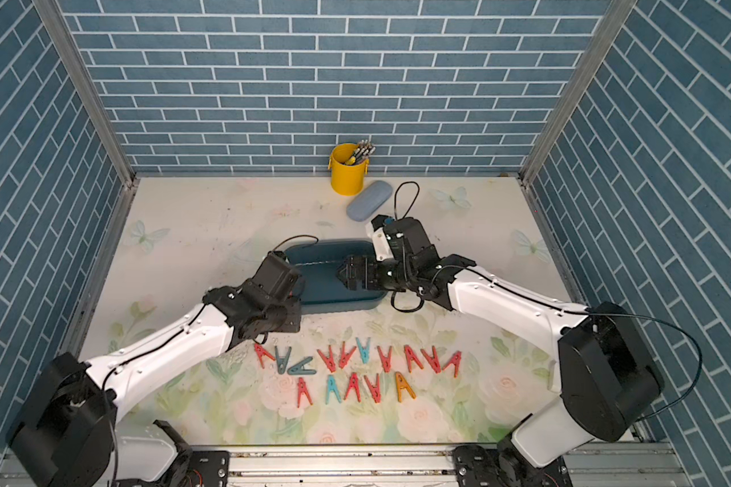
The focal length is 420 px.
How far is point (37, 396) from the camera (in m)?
0.433
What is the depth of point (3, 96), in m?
0.766
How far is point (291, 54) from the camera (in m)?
0.981
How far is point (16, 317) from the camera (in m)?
0.805
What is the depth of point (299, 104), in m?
1.087
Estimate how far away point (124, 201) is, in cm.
121.9
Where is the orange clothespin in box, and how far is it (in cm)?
(400, 380), 85.1 cm
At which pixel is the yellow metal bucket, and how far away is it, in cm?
(347, 179), 116.0 cm
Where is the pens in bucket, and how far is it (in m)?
(364, 149), 1.059 m
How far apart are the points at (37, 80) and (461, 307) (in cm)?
92.5
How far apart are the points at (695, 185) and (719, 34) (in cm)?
24.7
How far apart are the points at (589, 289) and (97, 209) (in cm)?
125.6
